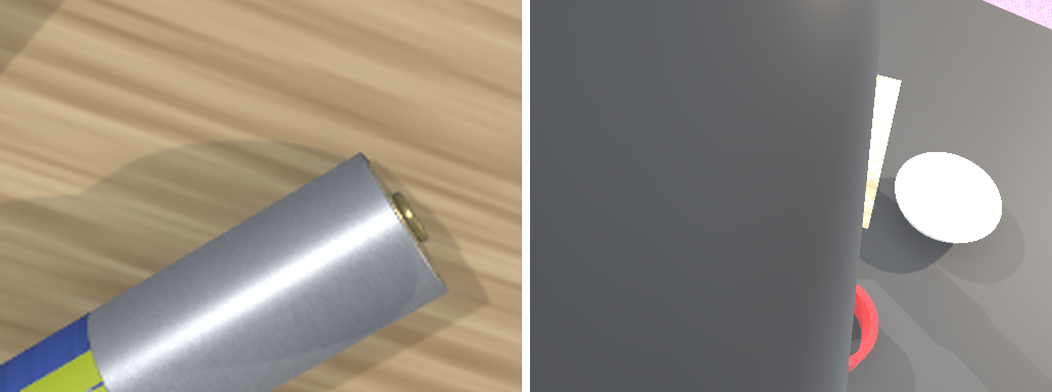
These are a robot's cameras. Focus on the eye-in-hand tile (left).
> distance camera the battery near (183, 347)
14 centimeters.
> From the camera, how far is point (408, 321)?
16 centimeters.
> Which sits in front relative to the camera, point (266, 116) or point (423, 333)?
Point (266, 116).
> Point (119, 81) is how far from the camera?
14 centimeters.
